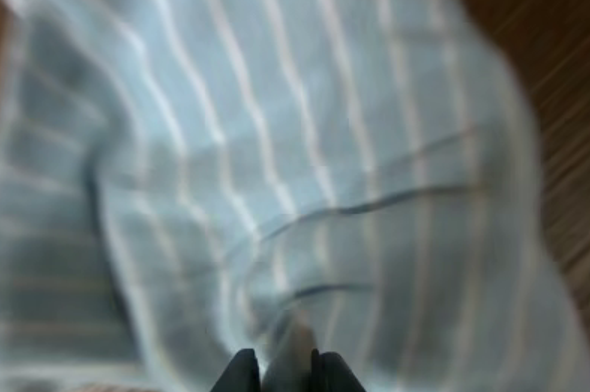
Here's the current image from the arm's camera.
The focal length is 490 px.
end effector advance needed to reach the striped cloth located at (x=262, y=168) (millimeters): 21
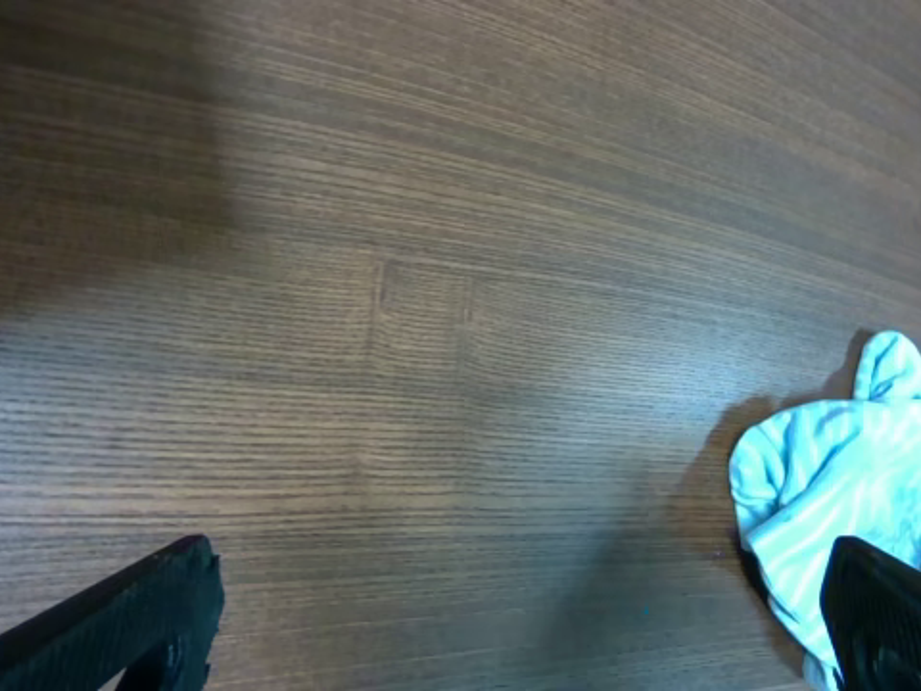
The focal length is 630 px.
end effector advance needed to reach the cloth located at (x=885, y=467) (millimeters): 197
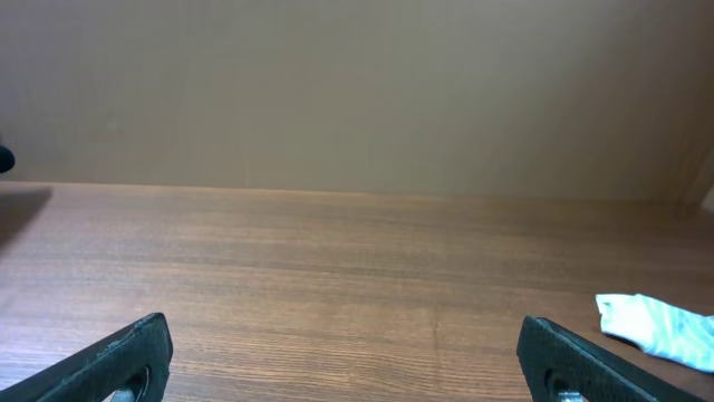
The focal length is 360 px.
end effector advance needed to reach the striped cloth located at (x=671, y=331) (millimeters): 179
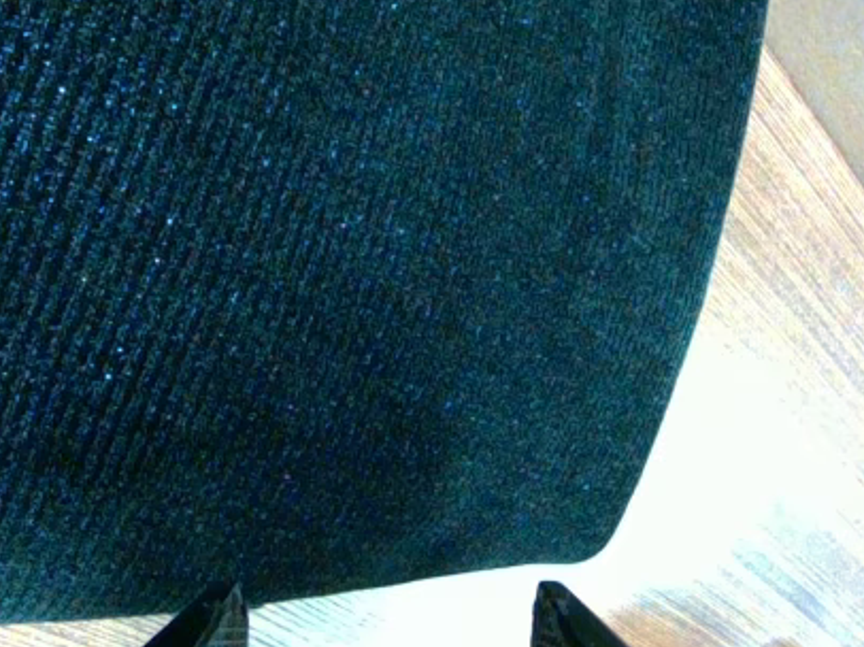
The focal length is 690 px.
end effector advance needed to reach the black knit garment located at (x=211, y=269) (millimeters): 31
